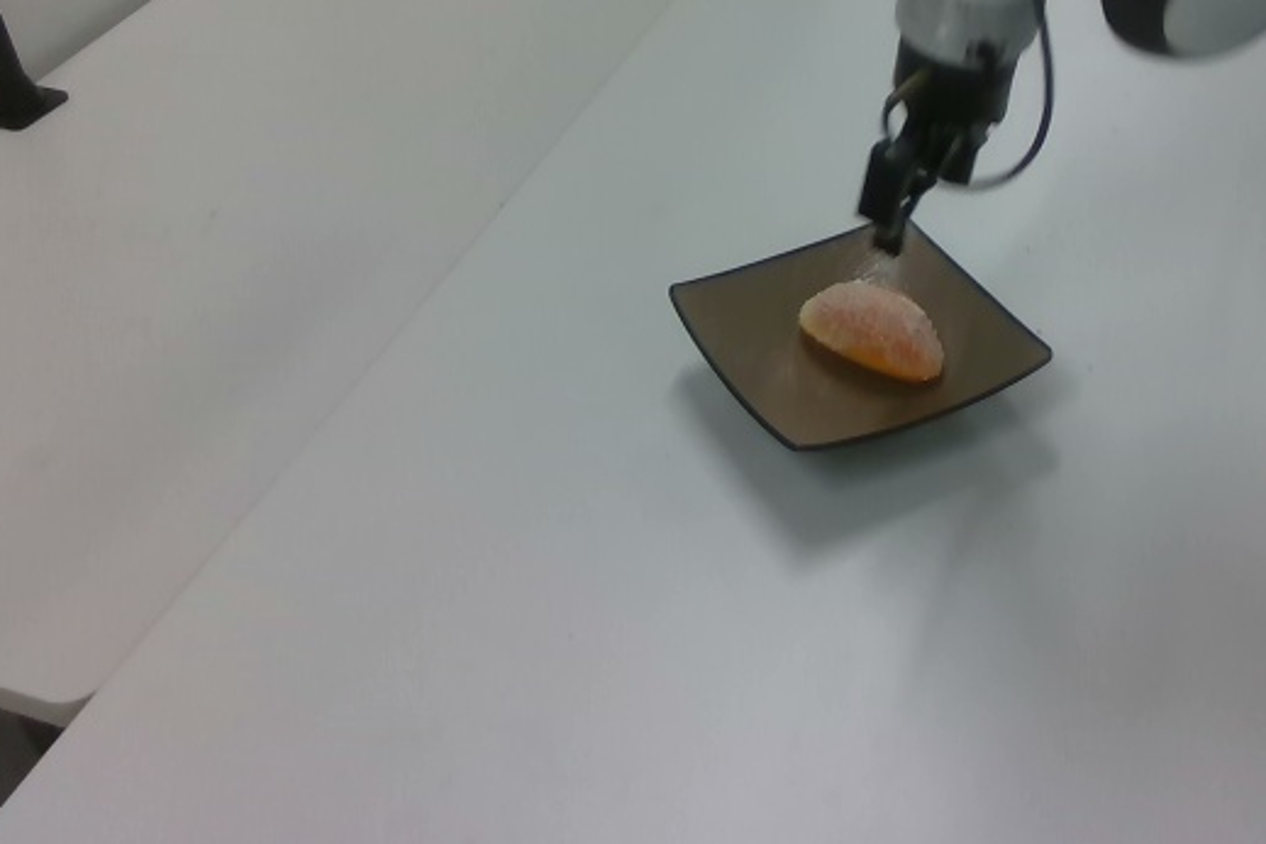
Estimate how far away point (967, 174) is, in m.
1.053
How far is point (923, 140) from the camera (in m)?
0.943
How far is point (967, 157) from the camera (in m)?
1.044
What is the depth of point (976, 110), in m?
0.923
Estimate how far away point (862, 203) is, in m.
0.962
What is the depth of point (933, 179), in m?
0.967
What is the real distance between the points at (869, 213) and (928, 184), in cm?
4.2
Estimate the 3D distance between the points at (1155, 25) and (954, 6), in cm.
12.5
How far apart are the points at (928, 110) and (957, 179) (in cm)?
14.5
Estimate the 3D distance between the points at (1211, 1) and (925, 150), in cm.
23.1
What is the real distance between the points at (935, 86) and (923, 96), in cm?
1.2
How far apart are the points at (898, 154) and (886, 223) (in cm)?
5.0
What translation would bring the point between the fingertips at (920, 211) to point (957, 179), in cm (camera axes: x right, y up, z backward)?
2.9, 2.3, -2.1
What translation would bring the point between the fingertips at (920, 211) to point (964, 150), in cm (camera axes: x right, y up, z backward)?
3.1, 4.3, 0.0
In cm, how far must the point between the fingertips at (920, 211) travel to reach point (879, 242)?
5.6
